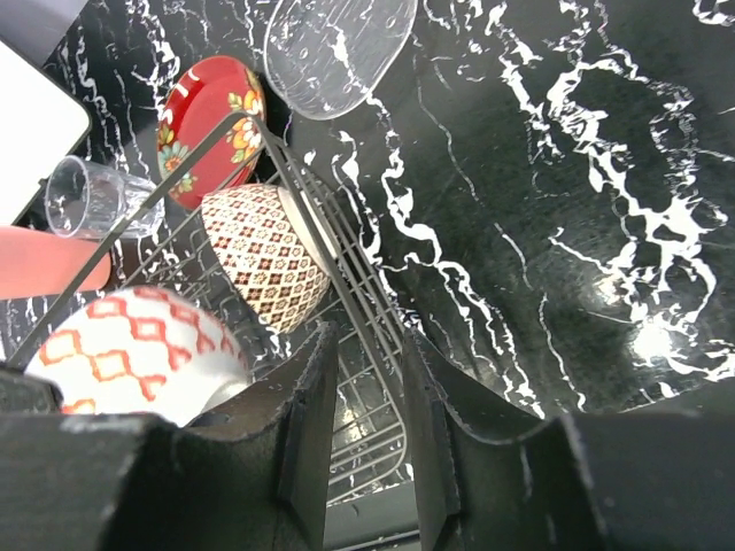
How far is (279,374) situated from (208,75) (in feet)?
1.469

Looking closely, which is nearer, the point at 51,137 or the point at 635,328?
the point at 635,328

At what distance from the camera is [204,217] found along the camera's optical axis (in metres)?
0.283

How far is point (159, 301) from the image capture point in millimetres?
202

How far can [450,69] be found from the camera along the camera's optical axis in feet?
1.128

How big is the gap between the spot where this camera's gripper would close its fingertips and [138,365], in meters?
0.099

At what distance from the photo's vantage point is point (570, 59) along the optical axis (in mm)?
302

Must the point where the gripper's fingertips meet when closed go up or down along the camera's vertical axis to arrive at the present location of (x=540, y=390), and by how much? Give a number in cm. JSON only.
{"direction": "down", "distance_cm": 5.7}

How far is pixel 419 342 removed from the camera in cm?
12.5

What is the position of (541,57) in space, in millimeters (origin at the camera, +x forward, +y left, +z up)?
(311, -118, 155)

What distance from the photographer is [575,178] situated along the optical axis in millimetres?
298

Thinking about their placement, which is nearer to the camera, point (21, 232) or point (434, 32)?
point (434, 32)

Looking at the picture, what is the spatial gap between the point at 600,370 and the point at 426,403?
0.249 m

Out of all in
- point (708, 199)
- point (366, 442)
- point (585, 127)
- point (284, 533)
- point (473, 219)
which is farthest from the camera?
point (366, 442)

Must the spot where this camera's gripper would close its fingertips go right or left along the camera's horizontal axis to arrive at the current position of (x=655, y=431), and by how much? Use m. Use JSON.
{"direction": "right", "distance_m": 0.023}

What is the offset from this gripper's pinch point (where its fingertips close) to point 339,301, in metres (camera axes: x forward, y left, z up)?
(0.239, 0.026, 0.001)

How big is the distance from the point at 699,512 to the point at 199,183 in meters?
0.500

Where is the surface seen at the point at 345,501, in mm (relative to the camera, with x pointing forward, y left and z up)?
(386, 23, -190)

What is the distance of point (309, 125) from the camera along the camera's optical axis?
41.0cm

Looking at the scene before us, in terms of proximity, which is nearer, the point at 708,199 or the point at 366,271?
the point at 708,199

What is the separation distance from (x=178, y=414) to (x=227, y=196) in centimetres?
15.8

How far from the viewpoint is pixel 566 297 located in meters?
0.300

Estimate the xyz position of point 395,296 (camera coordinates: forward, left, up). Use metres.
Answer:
(0.363, -0.019, -0.013)

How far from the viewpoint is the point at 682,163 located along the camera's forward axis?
269mm

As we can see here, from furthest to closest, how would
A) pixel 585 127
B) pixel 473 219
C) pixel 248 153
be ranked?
pixel 248 153 → pixel 473 219 → pixel 585 127

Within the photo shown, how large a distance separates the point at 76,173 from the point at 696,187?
0.551 meters

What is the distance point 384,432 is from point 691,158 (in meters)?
0.283
